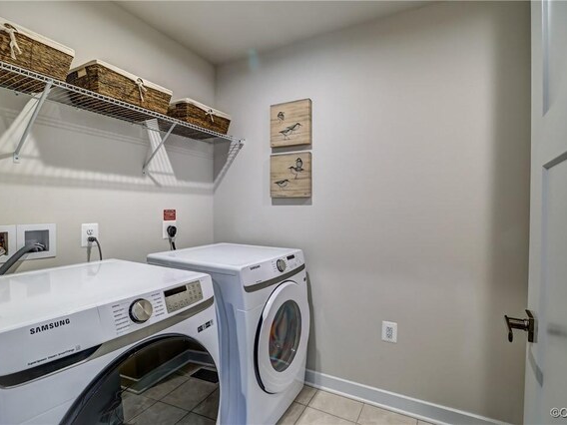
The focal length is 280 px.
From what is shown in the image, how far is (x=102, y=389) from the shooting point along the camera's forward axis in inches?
29.9

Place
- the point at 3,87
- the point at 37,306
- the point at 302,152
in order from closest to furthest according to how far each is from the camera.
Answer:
the point at 37,306 < the point at 3,87 < the point at 302,152

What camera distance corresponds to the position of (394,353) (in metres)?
1.69

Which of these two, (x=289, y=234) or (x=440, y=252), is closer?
(x=440, y=252)

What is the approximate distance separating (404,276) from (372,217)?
1.30 feet

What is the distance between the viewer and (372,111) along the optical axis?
1.75 m

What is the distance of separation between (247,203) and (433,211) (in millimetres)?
1293

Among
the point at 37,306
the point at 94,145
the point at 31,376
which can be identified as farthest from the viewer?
the point at 94,145

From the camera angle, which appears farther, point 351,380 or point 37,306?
point 351,380

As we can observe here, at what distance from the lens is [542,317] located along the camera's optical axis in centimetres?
74

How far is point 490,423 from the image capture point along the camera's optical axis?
1.45m

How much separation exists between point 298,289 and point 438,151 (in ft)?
3.70

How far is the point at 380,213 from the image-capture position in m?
1.73

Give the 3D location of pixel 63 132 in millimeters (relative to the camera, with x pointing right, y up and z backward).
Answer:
(-1076, 394, -1426)

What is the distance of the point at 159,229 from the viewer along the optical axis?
6.22 feet

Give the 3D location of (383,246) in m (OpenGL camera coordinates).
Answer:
(0.62, -0.21, -1.72)

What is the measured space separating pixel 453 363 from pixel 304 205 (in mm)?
1270

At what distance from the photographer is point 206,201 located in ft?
7.51

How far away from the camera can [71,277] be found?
1097mm

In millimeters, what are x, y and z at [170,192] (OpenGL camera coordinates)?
(-780, 141, -1984)

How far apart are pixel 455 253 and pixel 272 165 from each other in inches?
50.9

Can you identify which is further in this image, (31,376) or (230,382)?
(230,382)

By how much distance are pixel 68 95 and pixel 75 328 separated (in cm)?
117
